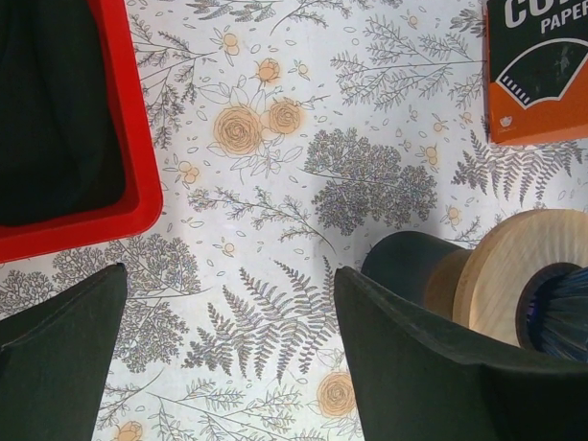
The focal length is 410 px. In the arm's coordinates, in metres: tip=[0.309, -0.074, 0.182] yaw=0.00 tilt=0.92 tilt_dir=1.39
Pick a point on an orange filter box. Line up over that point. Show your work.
Orange filter box: pixel (564, 35)
Where the gripper would land: (180, 248)
Error right in the picture ≈ 0.283 m
Error up in the picture ≈ 0.165 m
Picture right, in the arm's axes = (cos(yaw), sin(yaw)) = (cos(0.00), sin(0.00)) = (1.000, 0.000)
Picture up, in the arm's axes = (-sin(yaw), cos(yaw)) = (0.000, 1.000)
Move = error right · picture right + error up · picture up = 0.283 · (1.000, 0.000) + 0.165 · (0.000, 1.000) = (0.283, 0.165) m
Target = tip + move = (0.309, -0.074) + (0.283, 0.165) = (0.592, 0.091) m
Length of the move = √(0.283² + 0.165²) = 0.328 m
Lined up already (within 0.02 m)? 0.328 ≥ 0.02, so no
